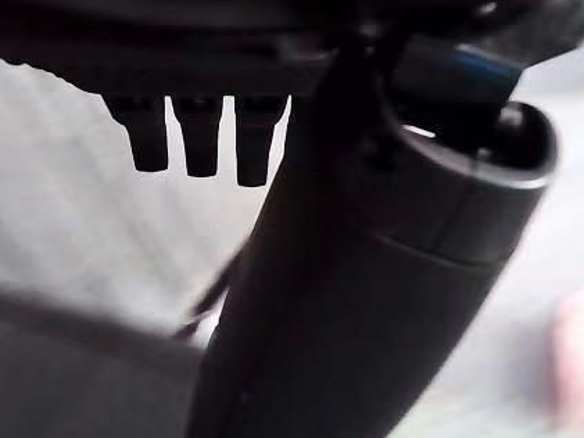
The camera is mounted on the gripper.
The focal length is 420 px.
Operator: How much farther from the camera is the spot at pixel <219, 426> than the spot at pixel <404, 386>? Reply in plain English.
Robot: Close to 2.4 cm.
Operator: Tell me the distance from the camera to the spot at pixel <246, 319>. Reply in plain English.
Robot: I'd estimate 9.0 cm.
Operator: If I'm looking through this camera, how far away is the spot at pixel <384, 404>? Reply in plain English.
Robot: It's about 8.6 cm away.
